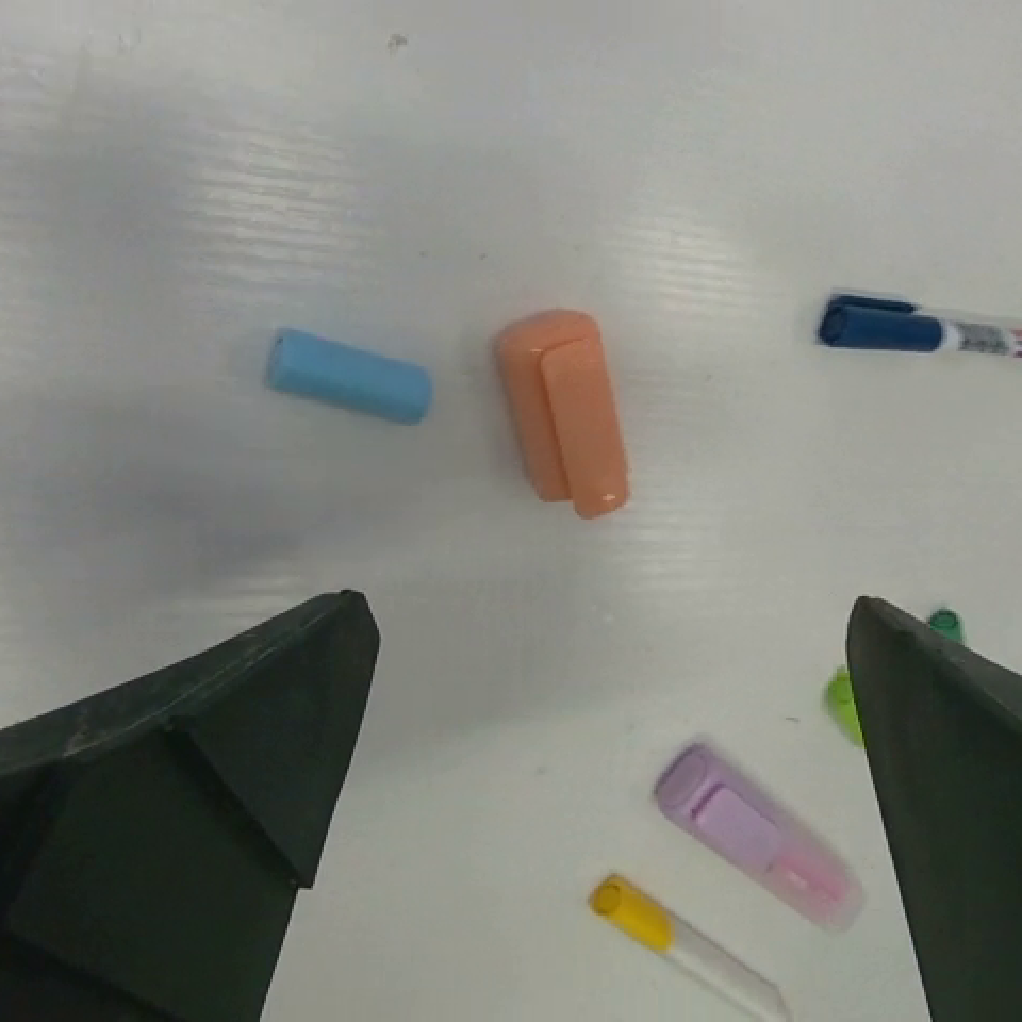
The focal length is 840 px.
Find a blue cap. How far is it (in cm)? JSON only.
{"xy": [314, 367], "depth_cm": 15.9}
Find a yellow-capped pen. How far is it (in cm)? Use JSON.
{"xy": [616, 899], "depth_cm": 25.1}
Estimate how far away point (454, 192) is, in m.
0.172
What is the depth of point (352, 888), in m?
0.209
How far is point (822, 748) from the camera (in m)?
0.288
